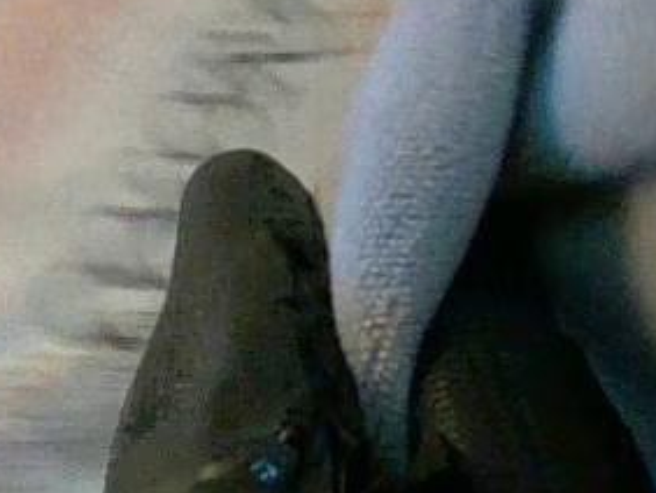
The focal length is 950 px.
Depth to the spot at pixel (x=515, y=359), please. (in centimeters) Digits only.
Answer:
6.6
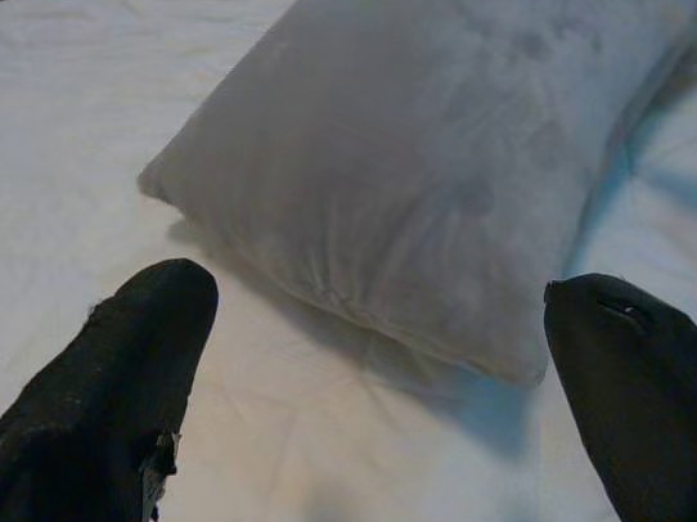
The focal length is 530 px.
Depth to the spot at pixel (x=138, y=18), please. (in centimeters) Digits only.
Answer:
64.5
